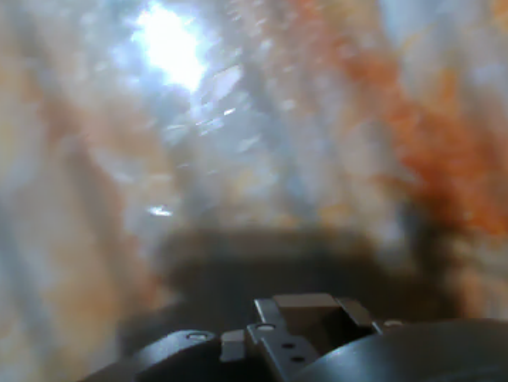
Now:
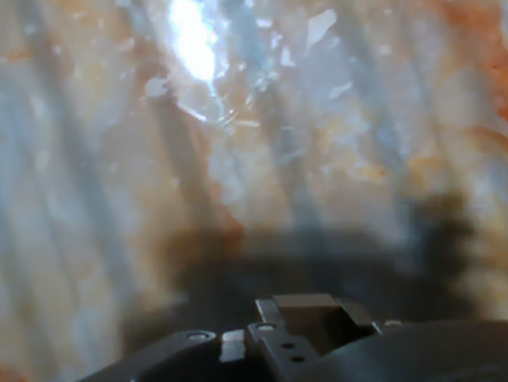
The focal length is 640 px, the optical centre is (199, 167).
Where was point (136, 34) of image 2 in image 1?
[46, 94]
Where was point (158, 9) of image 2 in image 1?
[66, 69]
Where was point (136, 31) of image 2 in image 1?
[46, 91]
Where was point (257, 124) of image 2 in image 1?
[170, 177]
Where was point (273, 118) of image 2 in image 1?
[185, 171]
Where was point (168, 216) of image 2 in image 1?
[84, 271]
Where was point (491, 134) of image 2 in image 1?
[394, 181]
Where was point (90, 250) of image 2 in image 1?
[7, 308]
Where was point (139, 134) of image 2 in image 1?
[53, 191]
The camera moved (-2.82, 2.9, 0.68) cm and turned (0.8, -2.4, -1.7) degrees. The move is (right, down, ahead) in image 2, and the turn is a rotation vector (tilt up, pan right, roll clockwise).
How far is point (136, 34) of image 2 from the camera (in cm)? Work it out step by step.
Same point in image 1: (46, 94)
Lens distortion: small
With the camera's turn undone = (46, 94) rotated by (-0.8, 2.4, 1.7) degrees = (76, 100)
Parallax in y = 100 - 34 = 66 px
Pixels from centre = 100 - 167 = -67 px
Depth = (focal length * move down - pixels from centre * move ahead) / parallax = (640 * 2.9 - (-67) * 0.68) / 66 = (1856 - (-45.56)) / 66 = 1901.56 / 66 = 28.8 cm
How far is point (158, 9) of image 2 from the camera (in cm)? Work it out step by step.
Same point in image 1: (66, 69)
Lens distortion: small
With the camera's turn undone = (66, 69) rotated by (-0.8, 2.4, 1.7) degrees = (97, 75)
Parallax in y = 75 - 9 = 66 px
Pixels from centre = 75 - 167 = -92 px
Depth = (focal length * move down - pixels from centre * move ahead) / parallax = (640 * 2.9 - (-92) * 0.68) / 66 = (1856 - (-62.56)) / 66 = 1918.56 / 66 = 29.1 cm
